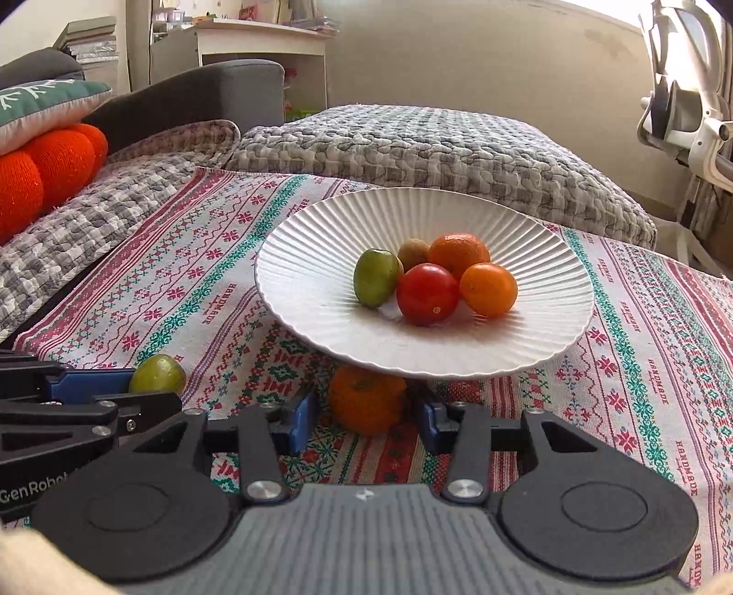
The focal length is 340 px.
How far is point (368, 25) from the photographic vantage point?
1350 millimetres

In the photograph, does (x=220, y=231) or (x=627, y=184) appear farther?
(x=627, y=184)

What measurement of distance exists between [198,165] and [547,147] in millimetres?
501

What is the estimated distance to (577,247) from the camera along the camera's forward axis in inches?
11.76

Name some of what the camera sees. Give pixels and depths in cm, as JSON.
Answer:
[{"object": "loose orange", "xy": [366, 404], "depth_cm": 14.2}, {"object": "green fruit", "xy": [376, 277], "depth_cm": 19.7}, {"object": "grey quilted cover", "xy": [435, 151], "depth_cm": 36.9}, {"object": "white ribbed plate", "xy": [320, 219], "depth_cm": 25.3}, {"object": "red tomato", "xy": [427, 293], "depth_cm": 18.7}]

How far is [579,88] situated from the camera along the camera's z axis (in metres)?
1.231

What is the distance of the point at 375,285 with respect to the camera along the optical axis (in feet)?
0.647

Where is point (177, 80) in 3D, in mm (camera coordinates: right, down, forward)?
(-315, -391, 414)

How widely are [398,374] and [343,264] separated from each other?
123 millimetres

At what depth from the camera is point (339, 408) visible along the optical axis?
0.147 m

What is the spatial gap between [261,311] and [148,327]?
0.280 ft

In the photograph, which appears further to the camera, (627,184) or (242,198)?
(627,184)

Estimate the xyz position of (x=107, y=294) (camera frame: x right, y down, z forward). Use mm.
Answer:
(-216, -14, 229)

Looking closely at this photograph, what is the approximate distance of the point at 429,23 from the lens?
1268 millimetres

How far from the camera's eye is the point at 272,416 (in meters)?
0.096

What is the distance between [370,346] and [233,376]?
0.079 metres

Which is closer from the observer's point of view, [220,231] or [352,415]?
[352,415]

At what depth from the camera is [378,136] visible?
391 mm
